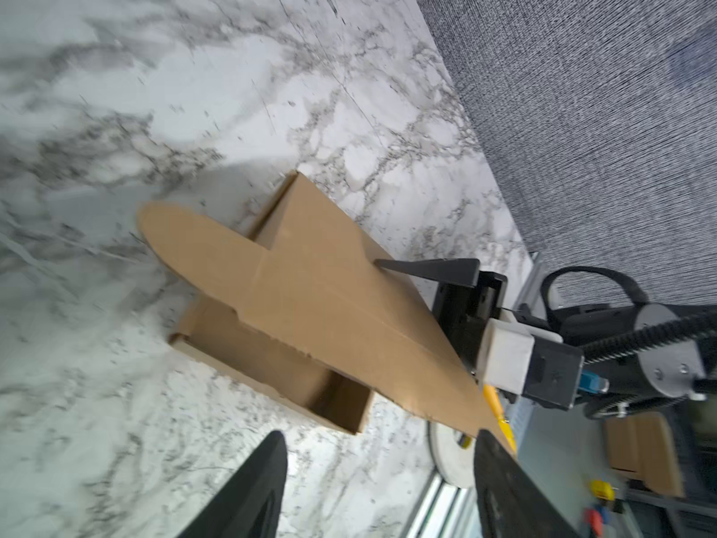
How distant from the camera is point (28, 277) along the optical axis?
19.2 centimetres

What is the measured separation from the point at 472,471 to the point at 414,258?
26.5 cm

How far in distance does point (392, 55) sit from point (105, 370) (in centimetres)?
55.0

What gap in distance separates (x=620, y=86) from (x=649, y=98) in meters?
0.051

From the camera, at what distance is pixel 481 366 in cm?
16.3

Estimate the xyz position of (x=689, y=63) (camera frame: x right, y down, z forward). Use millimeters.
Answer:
(554, -322, 474)

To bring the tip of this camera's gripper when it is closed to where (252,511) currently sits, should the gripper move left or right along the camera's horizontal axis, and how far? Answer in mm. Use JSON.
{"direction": "left", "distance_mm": 30}

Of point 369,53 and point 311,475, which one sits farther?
point 369,53

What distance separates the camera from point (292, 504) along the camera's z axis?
0.245 metres

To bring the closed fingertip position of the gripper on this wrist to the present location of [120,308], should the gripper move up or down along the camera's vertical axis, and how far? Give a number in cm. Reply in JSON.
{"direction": "up", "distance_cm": 2.8}

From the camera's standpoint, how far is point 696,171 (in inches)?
20.25

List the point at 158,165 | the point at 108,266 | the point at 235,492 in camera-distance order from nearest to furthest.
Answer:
the point at 235,492 → the point at 108,266 → the point at 158,165

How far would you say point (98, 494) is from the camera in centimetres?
18.5

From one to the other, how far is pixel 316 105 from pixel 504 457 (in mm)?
388

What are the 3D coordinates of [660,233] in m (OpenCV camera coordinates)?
(0.621, -0.069, 0.579)

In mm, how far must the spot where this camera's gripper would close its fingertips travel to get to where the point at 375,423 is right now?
241

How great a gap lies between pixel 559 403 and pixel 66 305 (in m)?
0.290

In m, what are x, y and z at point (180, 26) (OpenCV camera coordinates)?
(-0.162, -0.207, 0.292)

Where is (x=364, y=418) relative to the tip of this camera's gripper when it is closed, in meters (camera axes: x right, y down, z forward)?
(0.000, 0.062, 0.152)

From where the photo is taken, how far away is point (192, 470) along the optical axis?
0.699 feet

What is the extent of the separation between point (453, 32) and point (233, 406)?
789 mm

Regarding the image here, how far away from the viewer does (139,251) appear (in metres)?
0.228

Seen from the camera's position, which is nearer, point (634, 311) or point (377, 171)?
point (634, 311)

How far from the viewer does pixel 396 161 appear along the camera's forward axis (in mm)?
447

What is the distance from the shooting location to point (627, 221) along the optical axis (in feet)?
1.982

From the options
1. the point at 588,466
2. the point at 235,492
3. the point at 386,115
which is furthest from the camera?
the point at 588,466

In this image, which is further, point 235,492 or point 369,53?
point 369,53
